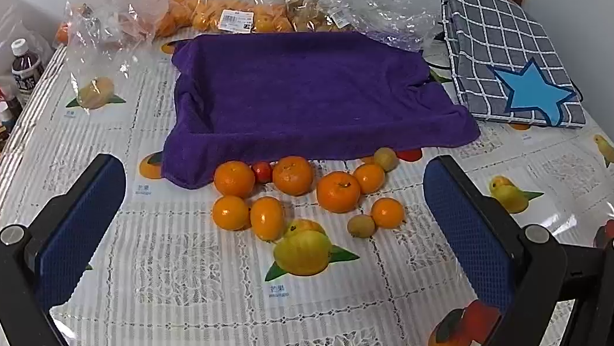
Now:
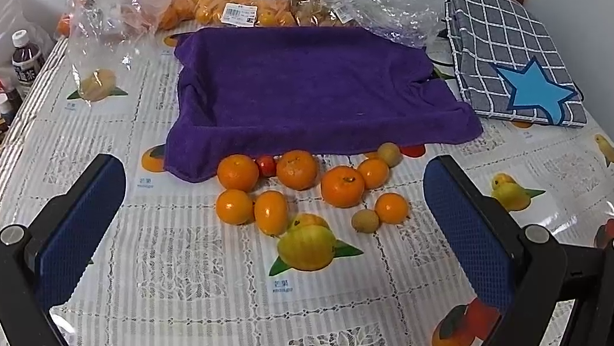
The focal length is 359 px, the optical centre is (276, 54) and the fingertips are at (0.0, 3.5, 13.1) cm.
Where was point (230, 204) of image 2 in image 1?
[227, 210]
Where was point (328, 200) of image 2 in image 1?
[324, 205]
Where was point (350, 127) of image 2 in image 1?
[346, 132]
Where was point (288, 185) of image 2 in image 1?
[284, 191]
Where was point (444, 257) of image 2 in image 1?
[441, 260]
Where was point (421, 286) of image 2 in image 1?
[417, 290]
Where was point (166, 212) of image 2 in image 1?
[164, 218]
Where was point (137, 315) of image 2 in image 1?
[135, 320]
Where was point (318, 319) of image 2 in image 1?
[314, 323]
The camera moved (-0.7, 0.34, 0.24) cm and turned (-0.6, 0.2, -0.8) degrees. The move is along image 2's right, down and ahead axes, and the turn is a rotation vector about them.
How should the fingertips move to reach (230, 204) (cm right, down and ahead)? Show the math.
In image 1: (227, 210)
Lens distortion: too large to triangulate
Estimated depth: about 30.4 cm
Right of the camera: about -4.1 cm
Down from the camera: about 13.5 cm
From the fingertips = (right, down, depth) - fingertips = (-4.1, 13.5, 30.4) - (0.0, 3.5, 13.1) = (-4.1, 10.0, 17.3) cm
If I closed now, would that point be between the fingertips? no
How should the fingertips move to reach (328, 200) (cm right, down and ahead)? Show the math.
In image 1: (324, 205)
Lens distortion: small
Without the rotation = (324, 205) rotated by (0.6, -0.2, 0.8) degrees = (320, 201)
Parallax in x = 320 - 328 = -8 px, too small to triangulate
Estimated depth: about 32.4 cm
Right of the camera: about 5.1 cm
Down from the camera: about 14.0 cm
From the fingertips = (right, down, depth) - fingertips = (5.1, 14.0, 32.4) - (0.0, 3.5, 13.1) = (5.1, 10.5, 19.3) cm
If I closed now, would that point be between the fingertips? no
